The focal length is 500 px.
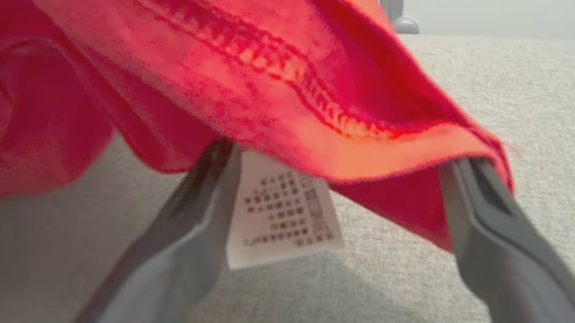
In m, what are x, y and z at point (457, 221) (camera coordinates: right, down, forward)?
(0.031, 0.011, 0.089)

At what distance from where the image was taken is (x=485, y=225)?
0.265ft

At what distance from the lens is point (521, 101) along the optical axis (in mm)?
286

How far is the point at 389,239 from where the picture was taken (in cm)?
21.2

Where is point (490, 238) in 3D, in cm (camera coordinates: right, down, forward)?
(3.2, 1.2, 7.9)

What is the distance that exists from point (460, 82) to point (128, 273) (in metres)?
0.28

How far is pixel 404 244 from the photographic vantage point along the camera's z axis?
0.21 m

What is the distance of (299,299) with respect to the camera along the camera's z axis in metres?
0.20

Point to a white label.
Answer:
(279, 210)

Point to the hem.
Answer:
(321, 103)

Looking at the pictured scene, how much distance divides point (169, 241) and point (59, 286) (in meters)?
0.15

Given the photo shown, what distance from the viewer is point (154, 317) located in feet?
0.24

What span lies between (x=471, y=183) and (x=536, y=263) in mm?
20

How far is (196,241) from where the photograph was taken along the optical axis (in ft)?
0.28

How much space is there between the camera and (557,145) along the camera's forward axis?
0.825 ft
